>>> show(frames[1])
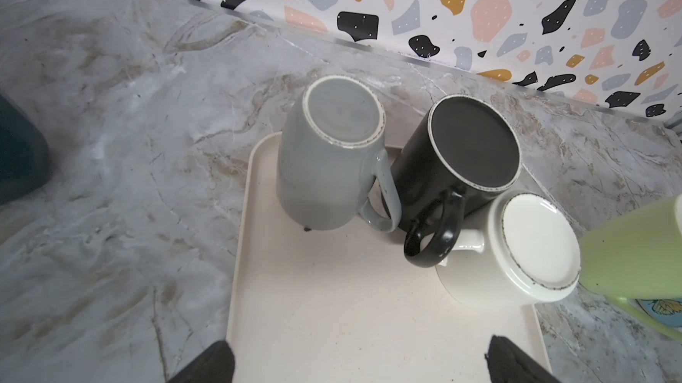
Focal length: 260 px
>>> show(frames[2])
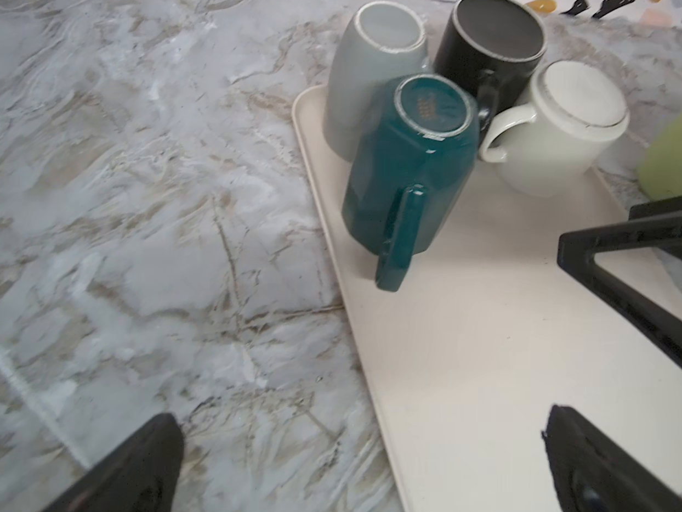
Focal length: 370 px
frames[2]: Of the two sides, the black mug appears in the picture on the right.
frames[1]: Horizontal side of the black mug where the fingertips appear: left
